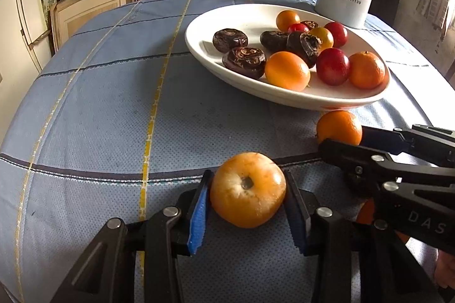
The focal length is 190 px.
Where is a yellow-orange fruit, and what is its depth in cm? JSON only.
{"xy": [248, 190], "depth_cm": 9.4}
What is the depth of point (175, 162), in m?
0.135
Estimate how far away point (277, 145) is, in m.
0.151
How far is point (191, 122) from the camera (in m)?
0.159
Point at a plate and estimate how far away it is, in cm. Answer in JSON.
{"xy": [243, 18], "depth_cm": 27.4}
